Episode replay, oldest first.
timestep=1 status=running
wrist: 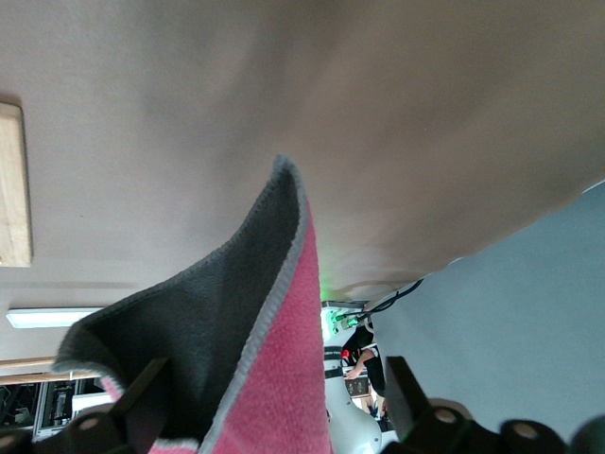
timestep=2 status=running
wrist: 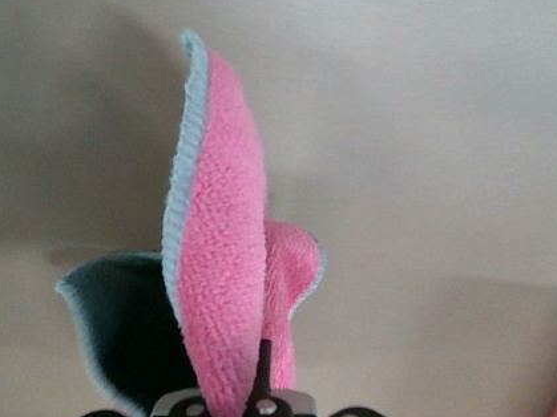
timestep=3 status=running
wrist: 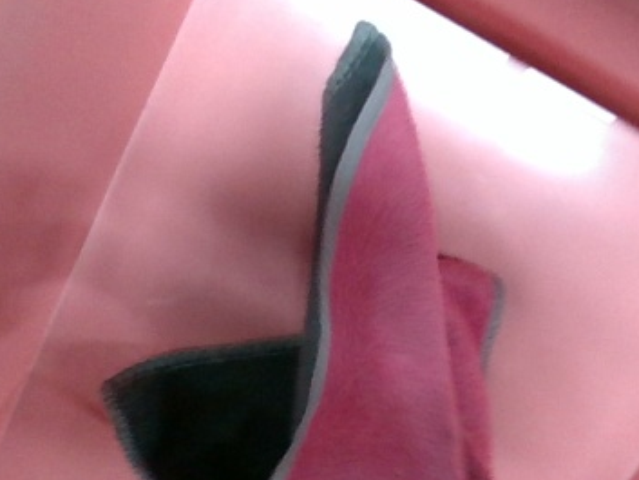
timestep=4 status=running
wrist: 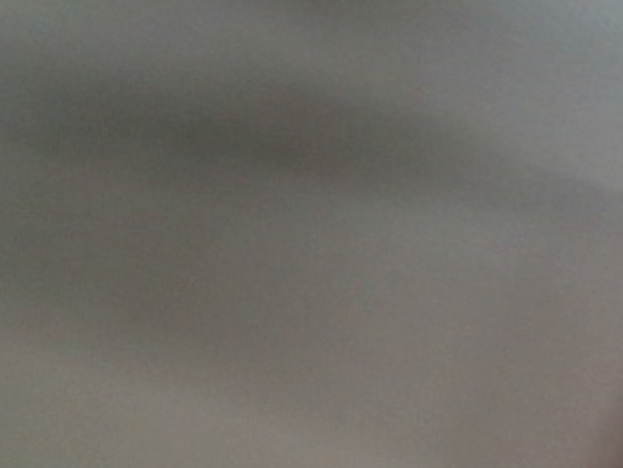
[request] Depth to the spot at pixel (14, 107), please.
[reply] 40.9 centimetres.
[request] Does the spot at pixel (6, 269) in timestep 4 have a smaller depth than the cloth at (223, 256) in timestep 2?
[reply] No.
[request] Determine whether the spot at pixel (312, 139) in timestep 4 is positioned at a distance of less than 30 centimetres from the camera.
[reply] No.
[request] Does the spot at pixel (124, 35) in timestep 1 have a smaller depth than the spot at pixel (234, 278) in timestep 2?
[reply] No.
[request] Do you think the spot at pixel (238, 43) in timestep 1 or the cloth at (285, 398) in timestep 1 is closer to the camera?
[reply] The cloth at (285, 398) in timestep 1.
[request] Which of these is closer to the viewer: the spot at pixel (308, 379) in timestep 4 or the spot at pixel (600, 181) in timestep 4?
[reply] The spot at pixel (600, 181) in timestep 4.
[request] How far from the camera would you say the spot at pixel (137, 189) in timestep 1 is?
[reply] 44.5 centimetres.
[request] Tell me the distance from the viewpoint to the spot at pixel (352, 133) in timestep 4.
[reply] 38.6 centimetres.
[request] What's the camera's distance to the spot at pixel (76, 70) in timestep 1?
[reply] 29.6 centimetres.
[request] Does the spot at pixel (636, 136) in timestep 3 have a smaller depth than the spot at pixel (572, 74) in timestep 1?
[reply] Yes.
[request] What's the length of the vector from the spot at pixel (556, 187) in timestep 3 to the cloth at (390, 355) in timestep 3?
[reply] 9.2 centimetres.
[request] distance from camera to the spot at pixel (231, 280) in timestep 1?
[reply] 18.3 centimetres.
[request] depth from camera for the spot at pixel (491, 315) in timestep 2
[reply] 30.2 centimetres.
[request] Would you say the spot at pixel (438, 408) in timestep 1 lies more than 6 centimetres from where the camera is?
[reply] Yes.
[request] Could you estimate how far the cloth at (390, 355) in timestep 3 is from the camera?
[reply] 19.3 centimetres.
